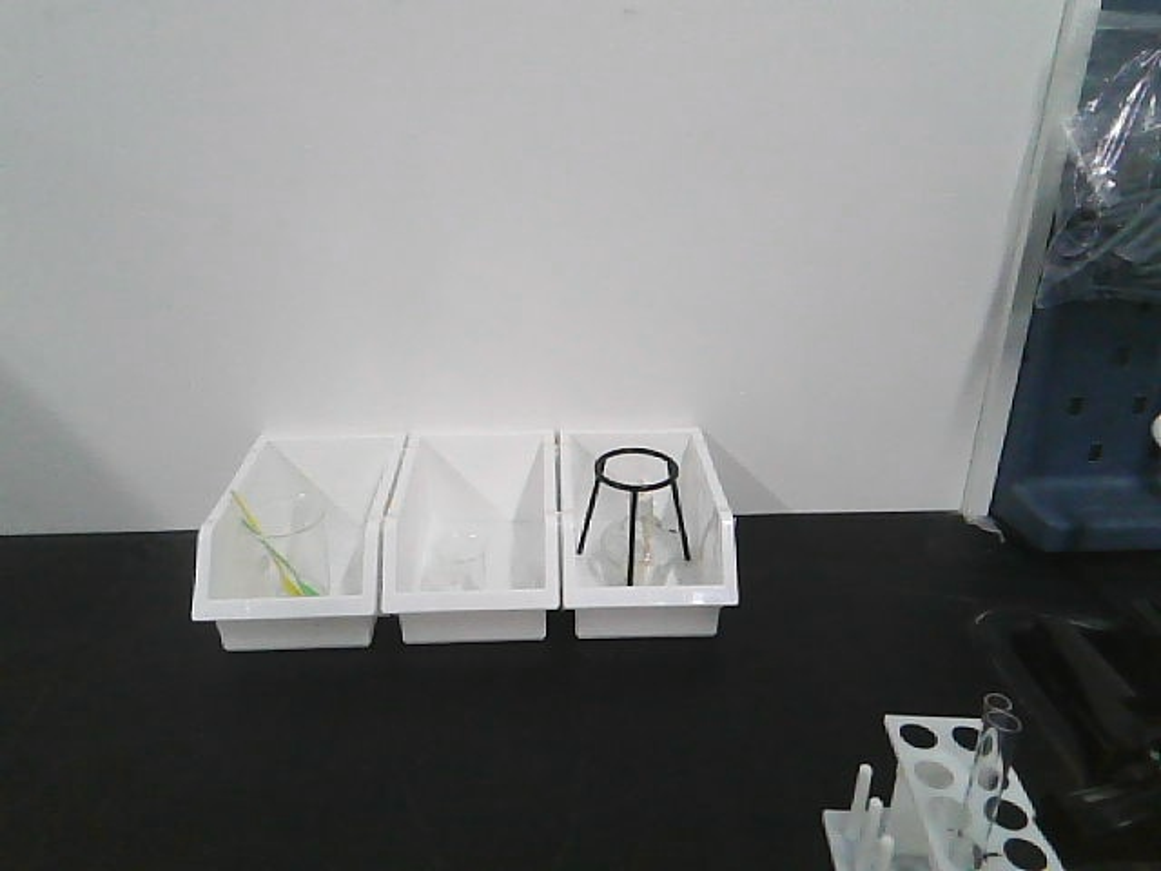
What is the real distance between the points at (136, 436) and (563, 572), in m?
0.50
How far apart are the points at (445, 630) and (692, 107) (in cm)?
53.2
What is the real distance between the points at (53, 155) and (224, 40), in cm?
19.4
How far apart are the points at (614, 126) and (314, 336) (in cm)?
36.2
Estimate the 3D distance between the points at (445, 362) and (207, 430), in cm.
26.9
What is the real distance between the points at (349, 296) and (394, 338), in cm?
6.0
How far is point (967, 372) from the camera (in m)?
0.96
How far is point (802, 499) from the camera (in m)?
1.01
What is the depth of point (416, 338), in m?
0.92
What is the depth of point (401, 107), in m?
0.82
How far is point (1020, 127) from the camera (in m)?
0.86
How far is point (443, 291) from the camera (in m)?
0.89
